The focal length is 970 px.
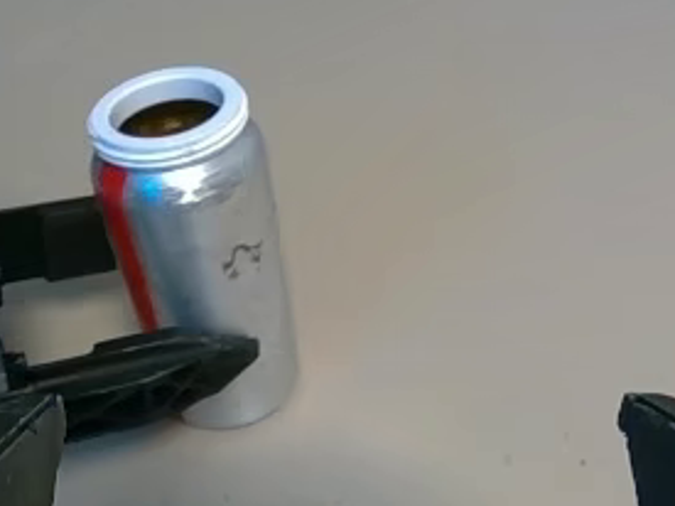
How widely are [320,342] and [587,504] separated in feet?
0.39

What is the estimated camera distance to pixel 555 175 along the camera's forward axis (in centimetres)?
44.7

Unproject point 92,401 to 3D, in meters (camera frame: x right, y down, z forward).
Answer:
(-0.077, 0.046, 0.296)

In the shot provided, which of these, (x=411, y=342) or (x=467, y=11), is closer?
(x=411, y=342)

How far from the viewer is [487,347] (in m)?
0.37

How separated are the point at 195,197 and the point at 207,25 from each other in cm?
34.4

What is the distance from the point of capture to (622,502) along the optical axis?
307mm

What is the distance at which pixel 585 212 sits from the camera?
42.5cm

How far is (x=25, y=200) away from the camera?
46.8cm

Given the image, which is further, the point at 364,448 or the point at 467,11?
the point at 467,11

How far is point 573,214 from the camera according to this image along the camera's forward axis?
1.393 feet

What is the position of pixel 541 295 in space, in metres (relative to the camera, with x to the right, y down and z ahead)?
(0.078, 0.017, 0.386)

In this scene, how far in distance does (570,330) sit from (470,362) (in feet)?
0.13

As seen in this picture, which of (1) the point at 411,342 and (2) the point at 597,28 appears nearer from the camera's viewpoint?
(1) the point at 411,342

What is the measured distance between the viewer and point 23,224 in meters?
0.34

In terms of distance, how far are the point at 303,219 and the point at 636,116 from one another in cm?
16.7

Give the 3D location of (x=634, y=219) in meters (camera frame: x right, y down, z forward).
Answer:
(0.122, -0.013, 0.418)

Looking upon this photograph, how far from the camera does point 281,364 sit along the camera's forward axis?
337mm

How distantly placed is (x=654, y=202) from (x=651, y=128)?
0.06 metres

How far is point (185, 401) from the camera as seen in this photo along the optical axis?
0.32 m

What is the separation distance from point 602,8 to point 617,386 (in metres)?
0.29
